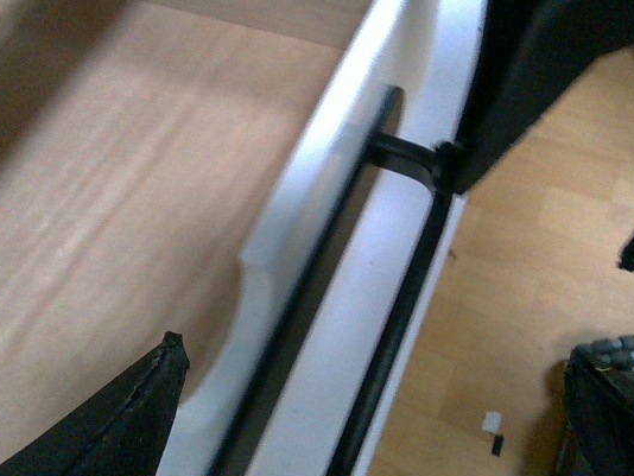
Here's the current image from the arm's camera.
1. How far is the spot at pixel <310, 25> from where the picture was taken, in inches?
Approximately 9.8 in
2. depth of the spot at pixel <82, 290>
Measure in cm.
Approximately 22.9 cm
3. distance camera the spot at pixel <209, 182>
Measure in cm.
Approximately 24.0 cm
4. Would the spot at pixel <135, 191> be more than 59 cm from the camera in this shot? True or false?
False
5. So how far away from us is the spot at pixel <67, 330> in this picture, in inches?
Approximately 8.8 in
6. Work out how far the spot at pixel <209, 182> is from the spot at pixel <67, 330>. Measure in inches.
Approximately 3.8 in
